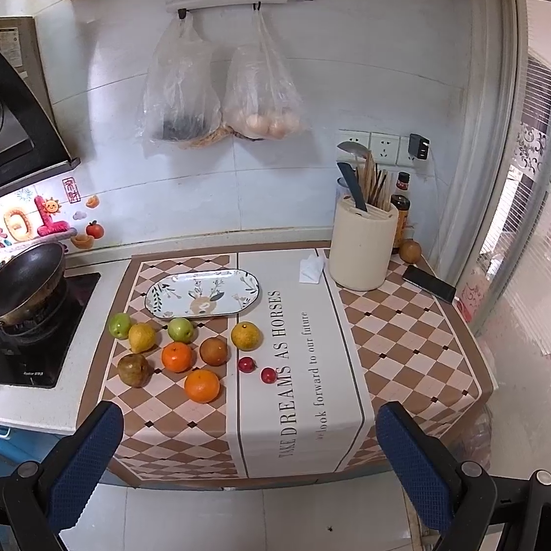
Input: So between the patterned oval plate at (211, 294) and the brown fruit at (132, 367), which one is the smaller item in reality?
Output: brown fruit
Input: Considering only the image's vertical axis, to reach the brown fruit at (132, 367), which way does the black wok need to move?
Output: down
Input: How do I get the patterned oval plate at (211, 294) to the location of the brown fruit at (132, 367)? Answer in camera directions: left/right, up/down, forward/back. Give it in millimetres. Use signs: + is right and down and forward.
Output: -129, 151, -195
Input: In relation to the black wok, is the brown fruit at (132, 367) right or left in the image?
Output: right
